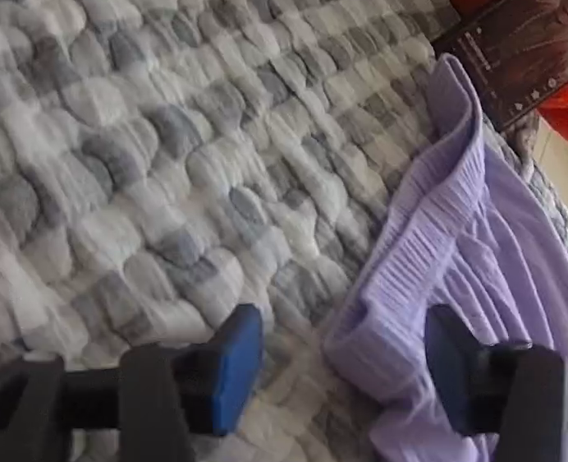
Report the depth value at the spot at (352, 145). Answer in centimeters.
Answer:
26.1 centimeters
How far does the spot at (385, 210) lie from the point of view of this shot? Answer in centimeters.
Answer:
25.3 centimeters
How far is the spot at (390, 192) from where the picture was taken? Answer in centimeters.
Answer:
26.6 centimeters
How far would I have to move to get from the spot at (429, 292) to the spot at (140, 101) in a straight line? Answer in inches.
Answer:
4.7 inches
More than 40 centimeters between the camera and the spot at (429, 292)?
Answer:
nope
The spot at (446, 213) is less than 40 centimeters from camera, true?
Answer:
yep
